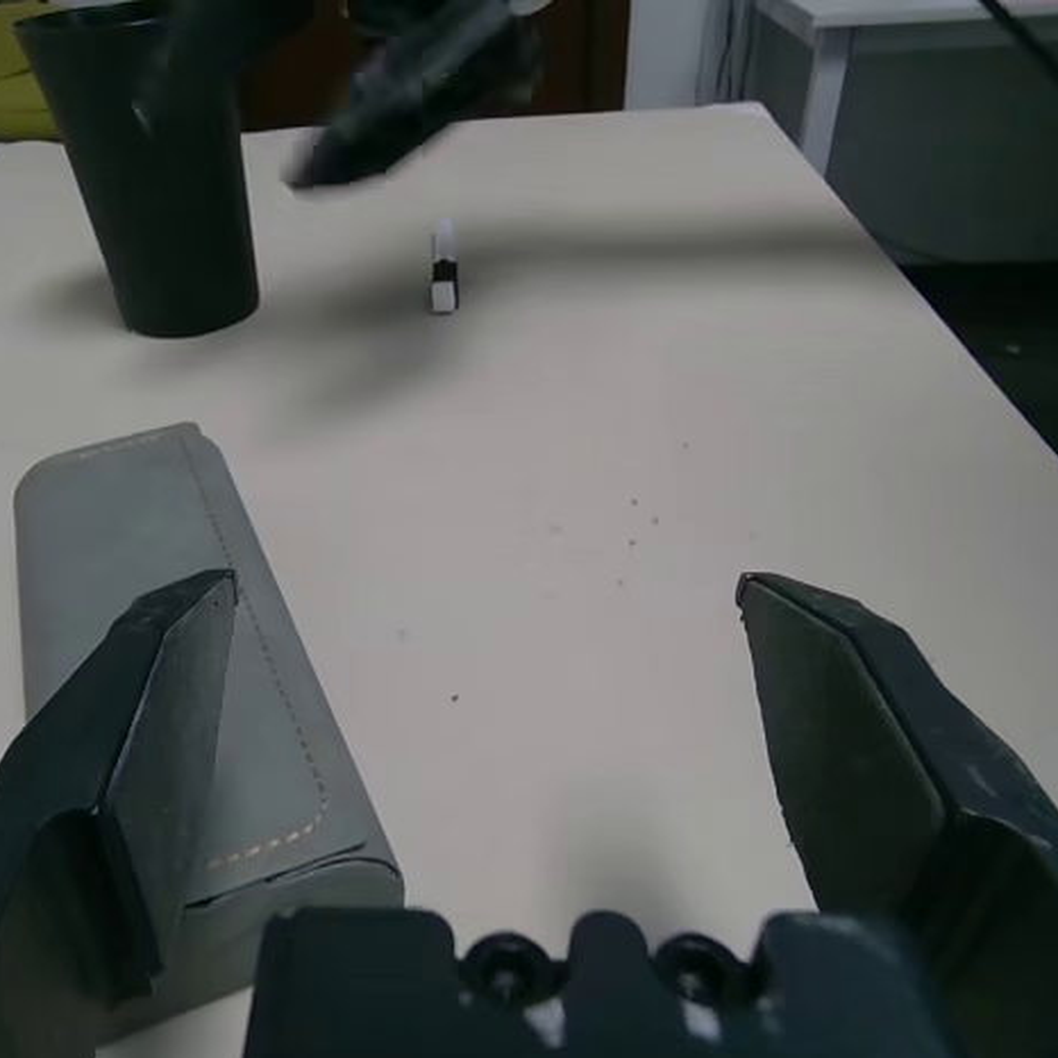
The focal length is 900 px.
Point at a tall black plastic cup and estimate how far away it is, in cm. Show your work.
Location: (162, 182)
Opposite edges: (80, 190), (237, 131)
Size in the image = √((237 − 80)² + (190 − 131)²) = 168 px
Real size ≈ 6.5 cm
Depth = focal length × real size ÷ size in the image = 900 × 6.5 ÷ 168 = 34.8 cm
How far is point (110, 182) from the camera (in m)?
0.337
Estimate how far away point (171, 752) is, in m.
0.098
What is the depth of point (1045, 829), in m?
0.073
